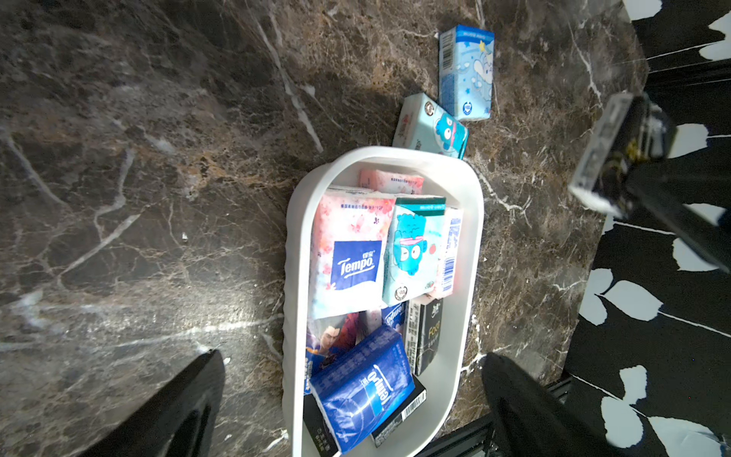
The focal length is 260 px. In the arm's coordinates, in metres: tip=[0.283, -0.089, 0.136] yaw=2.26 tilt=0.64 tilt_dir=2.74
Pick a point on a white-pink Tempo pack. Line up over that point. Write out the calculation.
White-pink Tempo pack: pixel (352, 257)
Spot straight below the gripper: (305, 305)
Gap right in the image ≈ 0.031 m
Gap up in the image ≈ 0.019 m
Image right, in the arm's axes = (cos(yaw), sin(yaw)) = (cos(2.26), sin(2.26)) = (-0.636, 0.772)
Image up, in the arm's axes = (-sin(yaw), cos(yaw)) = (-0.772, -0.636)
Move = gap right × image right + gap up × image up = 0.031 × (-0.636, 0.772) + 0.019 × (-0.772, -0.636) = (-0.034, 0.012) m
New position = tip + move = (0.283, -0.089) + (-0.034, 0.012) = (0.249, -0.077) m
Distance to move = √((-0.034)² + 0.012²) = 0.036 m
Lined up before moving (within 0.02 m)? 0.036 ≥ 0.02, so no
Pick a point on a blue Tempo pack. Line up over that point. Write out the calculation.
Blue Tempo pack: pixel (363, 387)
Spot straight below the gripper: (305, 305)
Gap right in the image ≈ 0.043 m
Gap up in the image ≈ -0.074 m
Image right, in the arm's axes = (cos(yaw), sin(yaw)) = (cos(2.26), sin(2.26)) = (-0.636, 0.772)
Image up, in the arm's axes = (-sin(yaw), cos(yaw)) = (-0.772, -0.636)
Move = gap right × image right + gap up × image up = 0.043 × (-0.636, 0.772) + (-0.074) × (-0.772, -0.636) = (0.030, 0.080) m
New position = tip + move = (0.283, -0.089) + (0.030, 0.080) = (0.313, -0.009) m
Distance to move = √(0.030² + 0.080²) = 0.085 m
Lined up before moving (within 0.02 m)? 0.085 ≥ 0.02, so no
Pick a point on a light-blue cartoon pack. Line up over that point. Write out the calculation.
Light-blue cartoon pack: pixel (467, 71)
Spot straight below the gripper: (305, 305)
Gap right in the image ≈ 0.173 m
Gap up in the image ≈ 0.148 m
Image right, in the arm's axes = (cos(yaw), sin(yaw)) = (cos(2.26), sin(2.26)) = (-0.636, 0.772)
Image up, in the arm's axes = (-sin(yaw), cos(yaw)) = (-0.772, -0.636)
Move = gap right × image right + gap up × image up = 0.173 × (-0.636, 0.772) + 0.148 × (-0.772, -0.636) = (-0.224, 0.039) m
New position = tip + move = (0.283, -0.089) + (-0.224, 0.039) = (0.059, -0.050) m
Distance to move = √((-0.224)² + 0.039²) = 0.227 m
Lined up before moving (within 0.02 m)? 0.227 ≥ 0.02, so no
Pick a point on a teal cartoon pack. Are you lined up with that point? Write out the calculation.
Teal cartoon pack: pixel (431, 127)
Spot straight below the gripper: (305, 305)
Gap right in the image ≈ 0.127 m
Gap up in the image ≈ 0.100 m
Image right, in the arm's axes = (cos(yaw), sin(yaw)) = (cos(2.26), sin(2.26)) = (-0.636, 0.772)
Image up, in the arm's axes = (-sin(yaw), cos(yaw)) = (-0.772, -0.636)
Move = gap right × image right + gap up × image up = 0.127 × (-0.636, 0.772) + 0.100 × (-0.772, -0.636) = (-0.158, 0.034) m
New position = tip + move = (0.283, -0.089) + (-0.158, 0.034) = (0.125, -0.055) m
Distance to move = √((-0.158)² + 0.034²) = 0.162 m
Lined up (within 0.02 m)? 0.162 ≥ 0.02, so no
